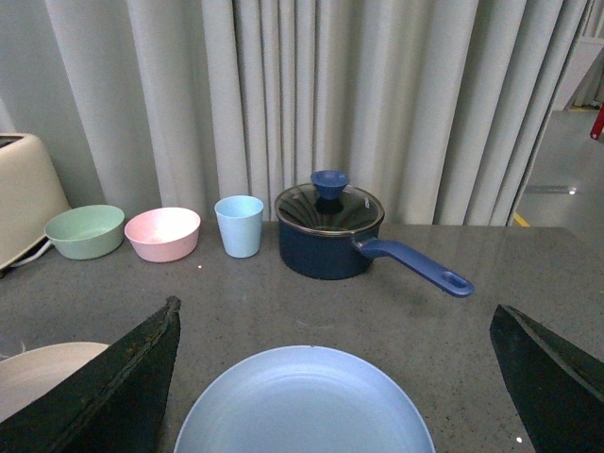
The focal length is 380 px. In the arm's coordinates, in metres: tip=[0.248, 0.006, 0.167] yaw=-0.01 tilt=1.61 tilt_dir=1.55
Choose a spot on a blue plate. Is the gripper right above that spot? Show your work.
Blue plate: pixel (302, 402)
Where the gripper would land: below the picture
Gap right in the picture ≈ -0.012 m
Gap up in the picture ≈ 0.181 m
Picture right, in the arm's axes = (cos(yaw), sin(yaw)) = (cos(-0.01), sin(-0.01)) = (1.000, -0.010)
Picture up, in the arm's axes = (-sin(yaw), cos(yaw)) = (0.010, 1.000)
Move = gap right × picture right + gap up × picture up = -0.012 × (1.000, -0.010) + 0.181 × (0.010, 1.000) = (-0.010, 0.181) m
Target = tip + move = (0.248, 0.006) + (-0.010, 0.181) = (0.238, 0.187) m
Length of the move = √((-0.010)² + 0.181²) = 0.181 m
Lined up (within 0.02 m)? 0.181 ≥ 0.02, so no
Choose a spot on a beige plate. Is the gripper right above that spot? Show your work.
Beige plate: pixel (42, 373)
Where the gripper would land: below the picture
Gap right in the picture ≈ -0.284 m
Gap up in the picture ≈ 0.199 m
Picture right, in the arm's axes = (cos(yaw), sin(yaw)) = (cos(-0.01), sin(-0.01)) = (1.000, -0.010)
Picture up, in the arm's axes = (-sin(yaw), cos(yaw)) = (0.010, 1.000)
Move = gap right × picture right + gap up × picture up = -0.284 × (1.000, -0.010) + 0.199 × (0.010, 1.000) = (-0.282, 0.202) m
Target = tip + move = (0.248, 0.006) + (-0.282, 0.202) = (-0.034, 0.208) m
Length of the move = √((-0.282)² + 0.202²) = 0.347 m
Lined up (within 0.02 m)? 0.347 ≥ 0.02, so no
